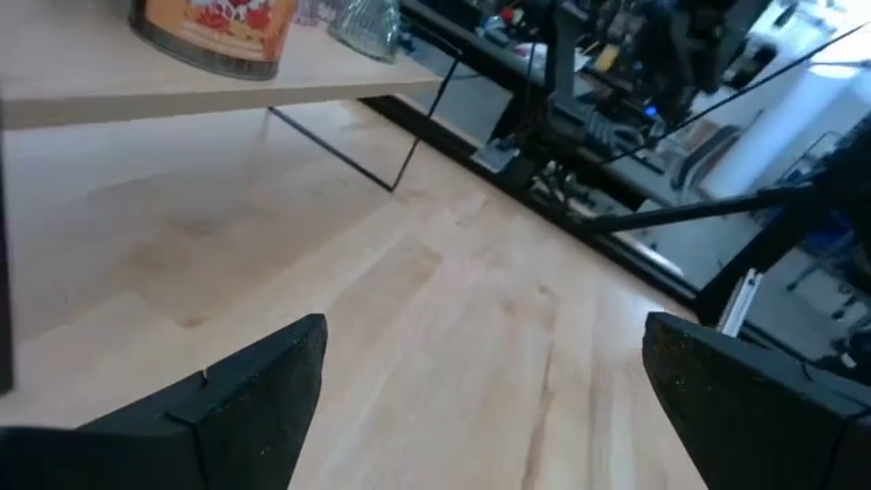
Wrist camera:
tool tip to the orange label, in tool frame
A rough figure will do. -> 11 cm to the left; 9 cm up; 15 cm forward
